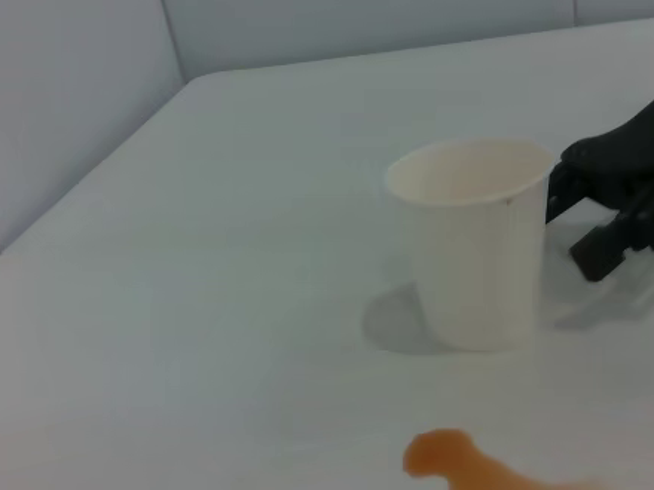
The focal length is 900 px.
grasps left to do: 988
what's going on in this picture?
a plain white cup stands on a white surface, with a black gripper-like thing reaching in from the right and a blurry orange object at the bottom edge.
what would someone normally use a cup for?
it's normally used for holding drinks.
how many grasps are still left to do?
there are 988 grasps left to do.
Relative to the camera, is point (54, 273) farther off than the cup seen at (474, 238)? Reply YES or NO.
YES.
